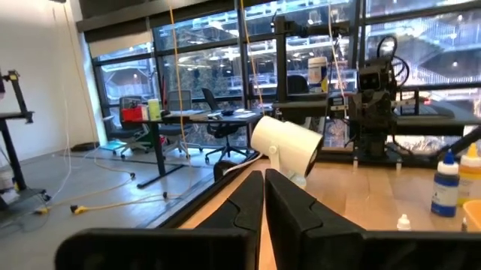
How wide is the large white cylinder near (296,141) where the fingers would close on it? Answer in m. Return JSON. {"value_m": 0.089}
